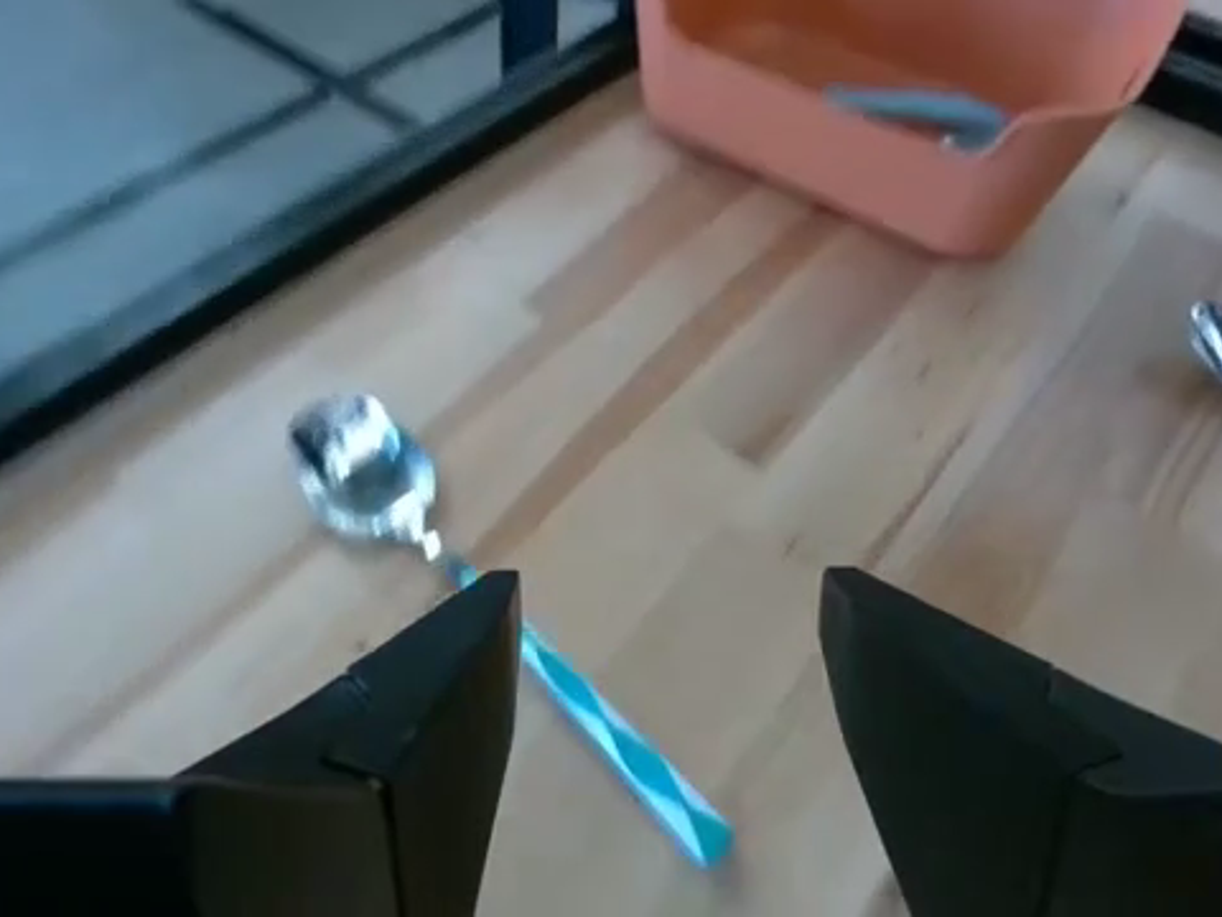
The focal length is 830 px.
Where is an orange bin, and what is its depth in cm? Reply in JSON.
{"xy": [1052, 59], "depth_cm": 36.8}
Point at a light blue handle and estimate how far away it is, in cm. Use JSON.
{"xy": [703, 831], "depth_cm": 20.1}
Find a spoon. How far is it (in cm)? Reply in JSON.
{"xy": [370, 482], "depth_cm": 25.2}
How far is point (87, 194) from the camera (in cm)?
164.4
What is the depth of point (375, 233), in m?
0.336
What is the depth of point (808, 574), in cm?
25.4
